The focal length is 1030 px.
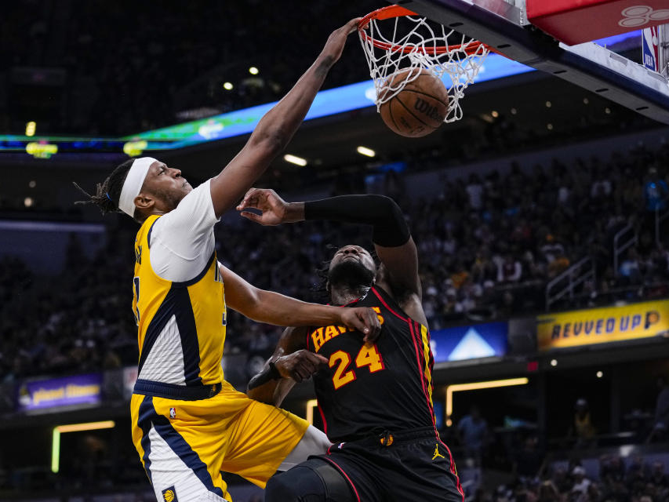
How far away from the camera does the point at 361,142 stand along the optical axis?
28702mm

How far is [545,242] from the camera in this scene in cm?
2035

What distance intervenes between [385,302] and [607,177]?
57.3 ft

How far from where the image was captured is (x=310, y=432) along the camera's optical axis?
5.14 m

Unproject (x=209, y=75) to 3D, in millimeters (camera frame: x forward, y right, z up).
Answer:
(29309, -3578, 4998)

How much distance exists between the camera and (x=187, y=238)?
14.5 feet

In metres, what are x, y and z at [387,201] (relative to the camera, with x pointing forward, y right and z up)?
(4.98, 0.26, 0.24)

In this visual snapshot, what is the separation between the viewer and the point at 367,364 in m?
5.01

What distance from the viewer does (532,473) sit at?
16596mm

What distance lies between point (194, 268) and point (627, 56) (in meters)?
2.80

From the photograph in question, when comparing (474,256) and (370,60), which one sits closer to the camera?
(370,60)

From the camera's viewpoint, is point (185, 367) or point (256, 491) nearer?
point (185, 367)

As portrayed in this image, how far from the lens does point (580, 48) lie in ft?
17.5

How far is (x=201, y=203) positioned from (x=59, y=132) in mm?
27929

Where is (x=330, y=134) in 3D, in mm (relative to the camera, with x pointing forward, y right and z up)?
(28142, -108, 3183)

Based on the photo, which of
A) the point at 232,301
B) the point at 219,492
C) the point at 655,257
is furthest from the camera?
the point at 655,257

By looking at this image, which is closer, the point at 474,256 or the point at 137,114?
the point at 474,256

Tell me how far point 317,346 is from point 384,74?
163 cm

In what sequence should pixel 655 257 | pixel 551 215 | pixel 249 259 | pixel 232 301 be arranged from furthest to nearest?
1. pixel 249 259
2. pixel 551 215
3. pixel 655 257
4. pixel 232 301

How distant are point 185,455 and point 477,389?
19.0 m

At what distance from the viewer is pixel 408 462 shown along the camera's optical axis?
482 cm

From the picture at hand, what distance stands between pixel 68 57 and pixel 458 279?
1802 cm

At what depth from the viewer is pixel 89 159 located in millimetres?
31470
